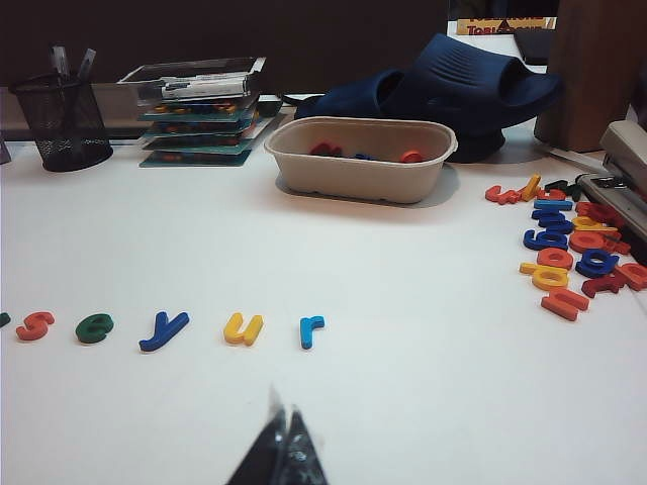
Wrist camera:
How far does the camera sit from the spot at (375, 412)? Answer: 9.9 in
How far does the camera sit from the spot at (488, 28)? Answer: 43.5 in
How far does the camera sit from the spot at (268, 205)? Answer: 18.1 in
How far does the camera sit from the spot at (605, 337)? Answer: 11.3 in
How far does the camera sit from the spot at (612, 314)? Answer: 12.0 in
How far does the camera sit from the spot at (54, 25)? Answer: 27.1 in
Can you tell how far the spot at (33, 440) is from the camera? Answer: 9.8 in
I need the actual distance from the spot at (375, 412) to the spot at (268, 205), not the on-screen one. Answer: 10.2 in
